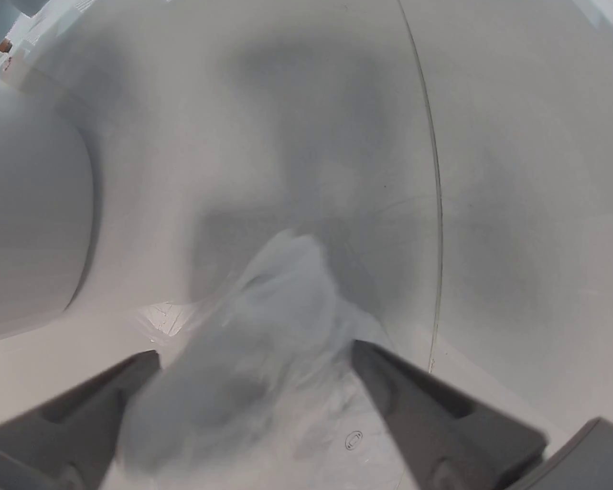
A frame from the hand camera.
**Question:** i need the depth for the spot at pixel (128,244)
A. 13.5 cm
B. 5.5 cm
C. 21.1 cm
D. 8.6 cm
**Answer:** A

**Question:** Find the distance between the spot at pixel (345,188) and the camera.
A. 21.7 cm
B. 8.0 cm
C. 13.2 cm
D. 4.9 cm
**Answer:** C

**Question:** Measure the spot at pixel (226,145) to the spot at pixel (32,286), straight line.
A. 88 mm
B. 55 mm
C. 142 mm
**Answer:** C

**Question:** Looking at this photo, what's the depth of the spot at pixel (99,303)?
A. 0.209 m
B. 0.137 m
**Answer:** B

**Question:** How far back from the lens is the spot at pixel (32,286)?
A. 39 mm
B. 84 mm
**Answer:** B

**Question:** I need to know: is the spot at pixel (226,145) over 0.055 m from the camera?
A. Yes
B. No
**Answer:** A

